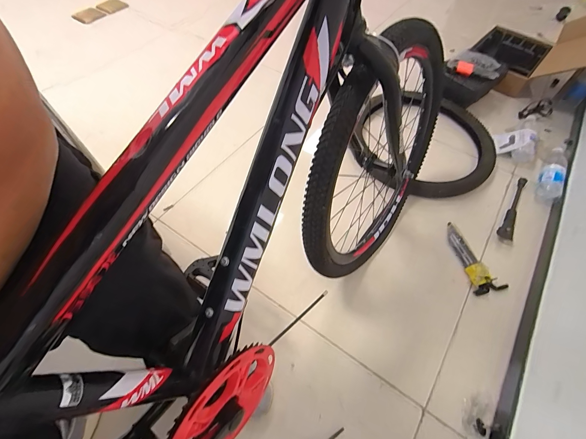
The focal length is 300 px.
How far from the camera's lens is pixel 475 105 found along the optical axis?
1.184m

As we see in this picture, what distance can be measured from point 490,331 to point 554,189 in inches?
19.59

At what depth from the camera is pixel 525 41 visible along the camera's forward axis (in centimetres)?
121.9

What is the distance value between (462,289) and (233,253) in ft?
2.129

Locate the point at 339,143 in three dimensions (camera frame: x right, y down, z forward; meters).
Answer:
(0.068, -0.111, 0.436)

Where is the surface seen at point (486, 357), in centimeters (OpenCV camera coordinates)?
(41.9, 29.9, 64.8)

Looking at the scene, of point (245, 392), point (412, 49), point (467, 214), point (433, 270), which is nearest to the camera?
point (245, 392)

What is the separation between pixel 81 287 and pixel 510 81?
4.698 ft

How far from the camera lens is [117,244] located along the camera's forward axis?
0.206m

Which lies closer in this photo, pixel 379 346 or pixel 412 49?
pixel 412 49

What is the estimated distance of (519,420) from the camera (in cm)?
55.0

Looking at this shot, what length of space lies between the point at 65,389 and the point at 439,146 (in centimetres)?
110.6

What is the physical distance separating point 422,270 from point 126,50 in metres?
1.820

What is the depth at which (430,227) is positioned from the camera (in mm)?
843

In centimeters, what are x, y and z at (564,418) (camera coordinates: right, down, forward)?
(47.6, 35.1, 52.5)

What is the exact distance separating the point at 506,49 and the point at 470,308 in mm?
1184

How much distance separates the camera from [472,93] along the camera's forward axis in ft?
3.415

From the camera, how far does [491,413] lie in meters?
0.591

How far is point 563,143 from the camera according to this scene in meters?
1.021

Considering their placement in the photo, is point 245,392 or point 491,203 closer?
point 245,392

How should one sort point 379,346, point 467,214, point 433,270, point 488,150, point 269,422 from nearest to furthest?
point 269,422 < point 379,346 < point 433,270 < point 467,214 < point 488,150

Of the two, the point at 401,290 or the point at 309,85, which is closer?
the point at 309,85

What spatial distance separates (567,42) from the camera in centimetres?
117.2
